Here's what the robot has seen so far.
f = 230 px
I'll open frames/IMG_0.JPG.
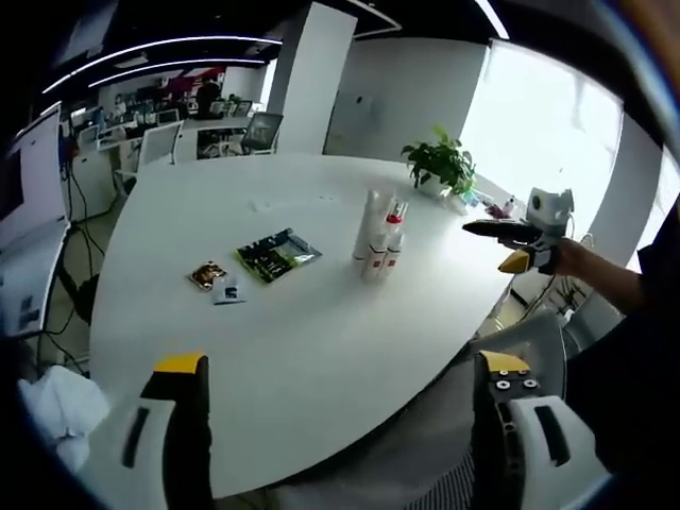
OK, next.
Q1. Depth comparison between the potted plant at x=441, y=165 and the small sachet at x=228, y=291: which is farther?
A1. The potted plant.

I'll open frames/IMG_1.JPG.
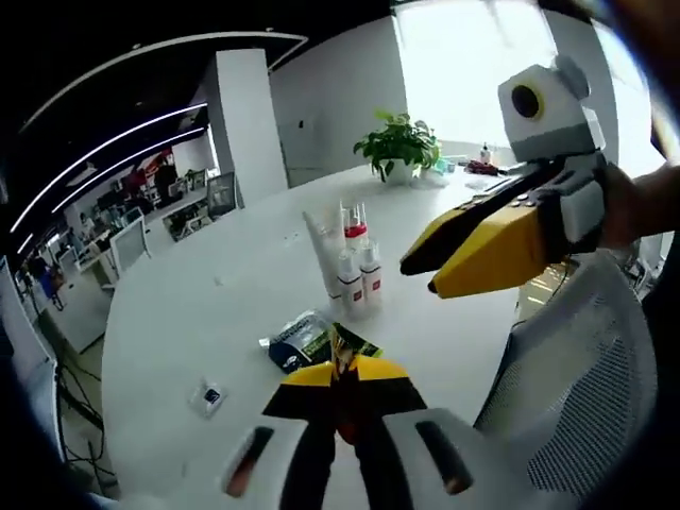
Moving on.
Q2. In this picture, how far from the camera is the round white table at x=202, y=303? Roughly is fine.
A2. 44 cm.

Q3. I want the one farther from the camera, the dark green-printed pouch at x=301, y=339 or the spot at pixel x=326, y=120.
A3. The spot at pixel x=326, y=120.

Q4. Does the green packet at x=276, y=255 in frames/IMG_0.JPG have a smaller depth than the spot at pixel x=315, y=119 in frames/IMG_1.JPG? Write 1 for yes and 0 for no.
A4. 1

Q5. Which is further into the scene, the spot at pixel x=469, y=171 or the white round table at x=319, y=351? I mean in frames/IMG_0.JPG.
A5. The spot at pixel x=469, y=171.

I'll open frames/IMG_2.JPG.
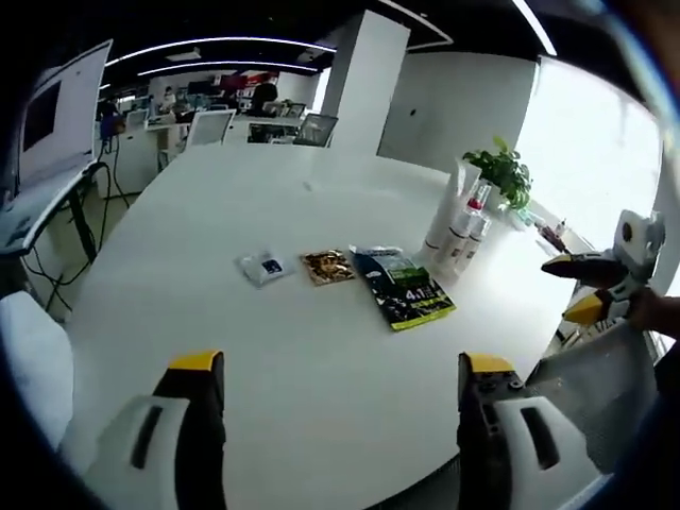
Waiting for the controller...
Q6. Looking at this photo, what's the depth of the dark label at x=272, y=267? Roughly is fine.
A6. 28 cm.

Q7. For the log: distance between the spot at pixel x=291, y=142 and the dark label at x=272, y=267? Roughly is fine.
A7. 224 cm.

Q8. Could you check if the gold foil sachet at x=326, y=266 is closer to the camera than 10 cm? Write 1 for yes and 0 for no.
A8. 0

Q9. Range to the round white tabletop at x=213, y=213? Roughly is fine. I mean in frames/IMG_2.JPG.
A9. 36 cm.

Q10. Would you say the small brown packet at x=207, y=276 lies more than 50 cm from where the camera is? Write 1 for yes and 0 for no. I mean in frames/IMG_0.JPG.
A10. 0

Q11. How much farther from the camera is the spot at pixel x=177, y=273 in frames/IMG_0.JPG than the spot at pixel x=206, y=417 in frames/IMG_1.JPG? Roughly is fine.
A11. 14 cm.

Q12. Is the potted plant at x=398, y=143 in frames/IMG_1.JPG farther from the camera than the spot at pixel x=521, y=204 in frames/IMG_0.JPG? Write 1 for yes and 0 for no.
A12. 0

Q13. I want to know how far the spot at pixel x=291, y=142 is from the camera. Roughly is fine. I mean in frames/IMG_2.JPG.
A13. 212 cm.

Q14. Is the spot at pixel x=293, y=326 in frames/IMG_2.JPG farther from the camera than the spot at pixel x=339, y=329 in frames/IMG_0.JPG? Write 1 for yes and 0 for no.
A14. 0

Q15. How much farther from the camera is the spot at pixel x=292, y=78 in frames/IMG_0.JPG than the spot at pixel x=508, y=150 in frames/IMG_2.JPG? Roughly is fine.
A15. 125 cm.

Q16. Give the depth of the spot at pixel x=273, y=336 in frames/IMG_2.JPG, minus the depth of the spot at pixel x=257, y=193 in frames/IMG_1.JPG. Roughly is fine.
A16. -258 cm.

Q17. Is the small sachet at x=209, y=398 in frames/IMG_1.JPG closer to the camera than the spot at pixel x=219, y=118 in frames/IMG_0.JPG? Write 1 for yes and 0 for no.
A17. 1

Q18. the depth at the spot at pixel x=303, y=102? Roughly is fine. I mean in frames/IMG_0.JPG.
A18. 239 cm.

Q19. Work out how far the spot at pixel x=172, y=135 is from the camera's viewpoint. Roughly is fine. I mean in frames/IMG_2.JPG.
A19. 156 cm.

